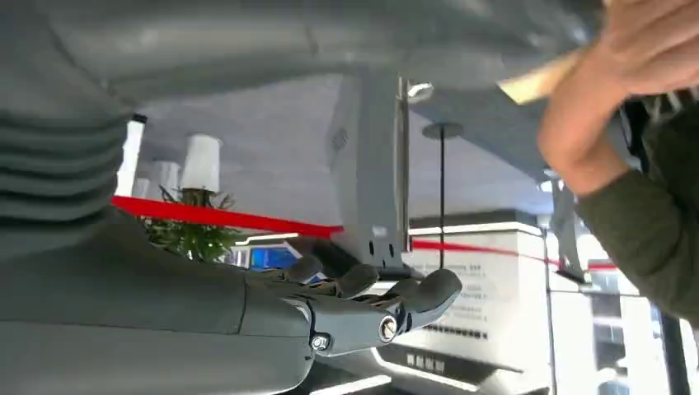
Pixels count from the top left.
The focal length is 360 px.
Where along the depth axis is point (445, 362), counting from the camera in m? Number only.
5.37

What depth would a depth sensor at the camera report for point (528, 243) in m? Number only.
5.25

From where the camera is, is point (350, 370) the more distant one compared to point (244, 132)?
yes

Work out how far point (316, 188) is from the camera's viewpoint. Use m. Number only.
4.25

Say how far point (244, 132) is from point (350, 370). Use m. Number only.
5.46

